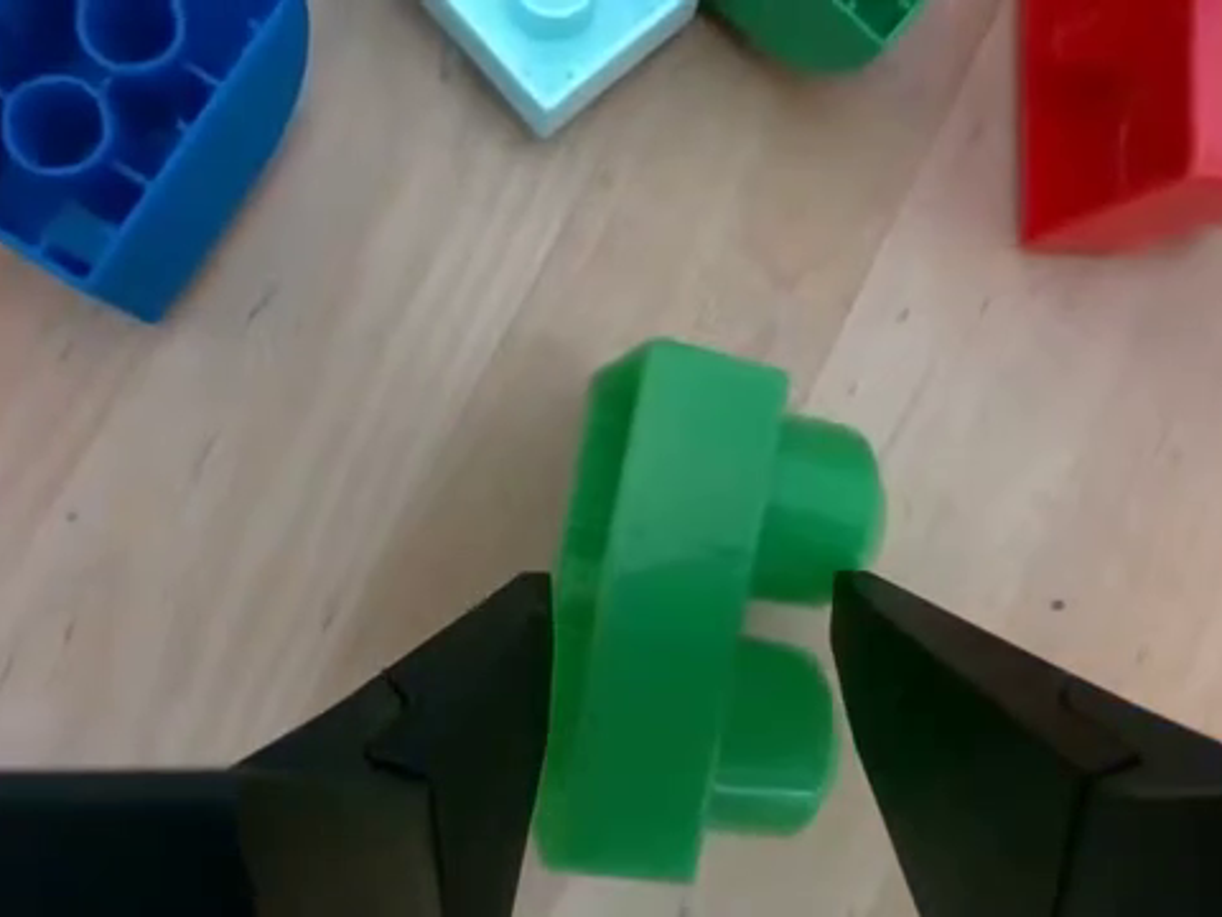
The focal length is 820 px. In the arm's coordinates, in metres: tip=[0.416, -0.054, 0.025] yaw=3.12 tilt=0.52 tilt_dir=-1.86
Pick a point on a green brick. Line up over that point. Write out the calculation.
Green brick: pixel (673, 599)
Going straight down, the gripper lands at: (692, 602)
Error right in the picture: about -0.005 m
Error up in the picture: about 0.001 m
Picture right, in the arm's axes = (cos(yaw), sin(yaw)) = (cos(3.12), sin(3.12)) = (-1.000, 0.022)
Picture up, in the arm's axes = (-sin(yaw), cos(yaw)) = (-0.022, -1.000)
Move = error right * picture right + error up * picture up = -0.005 * (-1.000, 0.022) + 0.001 * (-0.022, -1.000) = (0.005, -0.001) m
New position = tip + move = (0.416, -0.054) + (0.005, -0.001) = (0.421, -0.055) m
Length of the move = sqrt(0.005^2 + (-0.001)^2) = 0.005 m
Lined up before the move (within 0.02 m)? 0.005 < 0.02, so yes
